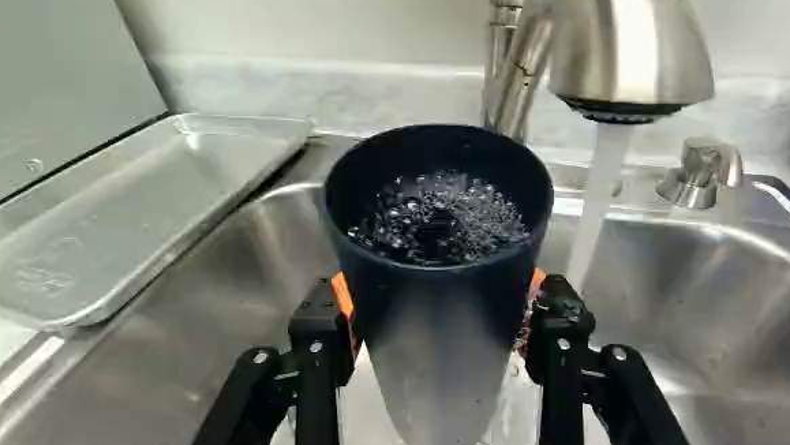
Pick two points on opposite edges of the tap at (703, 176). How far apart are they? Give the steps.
Actual size: about 6.9 cm
Edge pixels: (686, 206), (724, 143)
Size in pixels = sqrt((724 - 686)^2 + (206 - 143)^2) = 74 px
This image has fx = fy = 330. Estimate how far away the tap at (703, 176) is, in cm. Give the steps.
Depth = focal length * actual size / size in pixels = 330 * 6.9 / 74 = 30.8 cm
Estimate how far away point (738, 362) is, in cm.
31.2
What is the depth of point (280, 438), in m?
0.347
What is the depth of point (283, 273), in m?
0.390
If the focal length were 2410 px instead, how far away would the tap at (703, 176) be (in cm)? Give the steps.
Depth = focal length * actual size / size in pixels = 2410 * 6.9 / 74 = 224.7 cm
